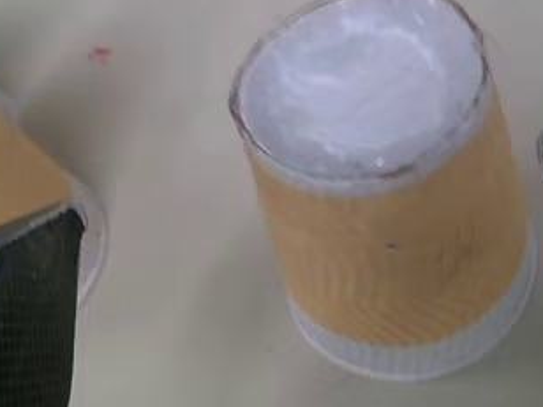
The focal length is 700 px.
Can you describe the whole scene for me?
A white cup with a tan sleeve around its middle sits on a pale, plain surface, with its closed, whitish end facing up. At the left edge, part of a similar tan and white object is visible next to a dark, textured piece that is probably part of the gripper. There is also a small red mark on the surface toward the upper left.
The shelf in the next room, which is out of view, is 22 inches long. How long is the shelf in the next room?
The shelf in the next room is 22 inches long.
Tell me the distance from the viewpoint to the cup at x=386, y=192.
0.137 m.
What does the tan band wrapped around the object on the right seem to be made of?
Paper or cardboard
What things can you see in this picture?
I can see a white cup with a tan sleeve, part of a similar object, a dark textured gripper piece and a pale surface with a small red mark.
